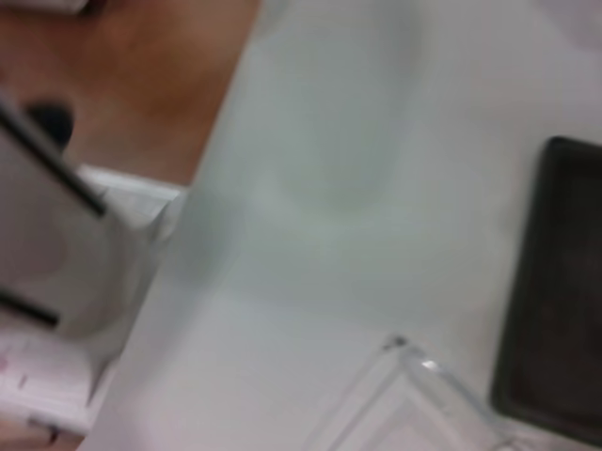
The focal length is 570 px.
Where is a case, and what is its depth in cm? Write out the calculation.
Position in the image: (555, 301)
Edges: (546, 145), (546, 428)
Size in the image = 428 - 145 = 283 px
True size ≈ 15.3 cm
Depth = focal length × true size / size in the image = 570 × 15.3 / 283 = 30.8 cm
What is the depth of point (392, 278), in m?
0.308
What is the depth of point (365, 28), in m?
0.362
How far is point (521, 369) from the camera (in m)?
0.288
